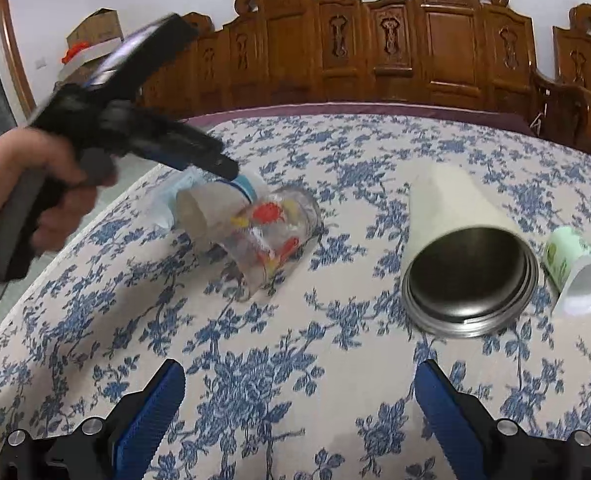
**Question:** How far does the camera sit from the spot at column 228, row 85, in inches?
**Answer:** around 55.2 inches

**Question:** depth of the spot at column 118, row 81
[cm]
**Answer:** around 14.9 centimetres

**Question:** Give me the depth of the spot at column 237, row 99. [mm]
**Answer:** around 1412 millimetres

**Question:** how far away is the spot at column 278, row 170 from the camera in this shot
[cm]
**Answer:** around 43.3 centimetres

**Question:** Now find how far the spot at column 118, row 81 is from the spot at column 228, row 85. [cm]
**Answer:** around 145.5 centimetres

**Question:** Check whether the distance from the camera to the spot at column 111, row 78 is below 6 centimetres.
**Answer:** no

